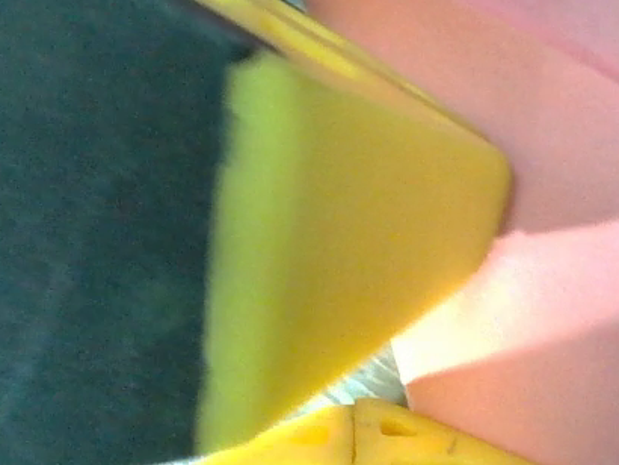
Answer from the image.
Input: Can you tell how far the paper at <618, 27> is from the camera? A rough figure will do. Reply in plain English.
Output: The range from the camera to the paper at <618, 27> is 58 mm.
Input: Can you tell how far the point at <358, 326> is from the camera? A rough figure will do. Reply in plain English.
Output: The range from the camera to the point at <358, 326> is 55 mm.
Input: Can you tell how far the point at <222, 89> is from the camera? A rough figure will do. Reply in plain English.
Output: The range from the camera to the point at <222, 89> is 39 mm.
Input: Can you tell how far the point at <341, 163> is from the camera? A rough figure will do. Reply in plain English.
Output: The range from the camera to the point at <341, 163> is 45 mm.
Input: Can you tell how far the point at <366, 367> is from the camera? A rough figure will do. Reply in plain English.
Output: The range from the camera to the point at <366, 367> is 94 mm.
